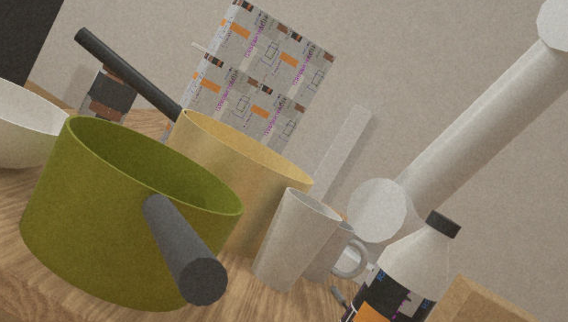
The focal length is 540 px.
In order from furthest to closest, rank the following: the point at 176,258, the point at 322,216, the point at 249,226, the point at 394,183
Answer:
the point at 394,183 → the point at 249,226 → the point at 322,216 → the point at 176,258

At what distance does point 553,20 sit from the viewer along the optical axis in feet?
2.448

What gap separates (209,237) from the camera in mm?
422

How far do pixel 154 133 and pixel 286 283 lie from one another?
21.89 inches

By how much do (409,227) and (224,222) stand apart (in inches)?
18.10

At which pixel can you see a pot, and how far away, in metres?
[111,228], 0.386 metres

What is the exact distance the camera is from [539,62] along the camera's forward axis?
2.494ft

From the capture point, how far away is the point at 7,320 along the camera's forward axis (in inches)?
57.65

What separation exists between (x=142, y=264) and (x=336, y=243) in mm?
366

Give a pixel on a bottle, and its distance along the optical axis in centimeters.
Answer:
(392, 305), 49.1 centimeters

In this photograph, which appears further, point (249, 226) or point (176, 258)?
point (249, 226)

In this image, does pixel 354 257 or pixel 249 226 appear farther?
pixel 354 257

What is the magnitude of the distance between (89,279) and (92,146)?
155 mm

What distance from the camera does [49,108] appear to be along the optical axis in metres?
0.597

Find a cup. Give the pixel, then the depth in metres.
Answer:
(293, 238), 0.602 metres

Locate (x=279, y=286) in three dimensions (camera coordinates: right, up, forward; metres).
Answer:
(-0.005, -0.144, 0.618)

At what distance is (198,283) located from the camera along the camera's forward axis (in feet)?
0.750

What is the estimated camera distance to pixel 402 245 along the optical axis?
1.661 ft

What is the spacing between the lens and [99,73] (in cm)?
85.7

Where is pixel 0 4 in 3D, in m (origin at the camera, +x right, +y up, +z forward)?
(-0.625, 0.346, 1.160)
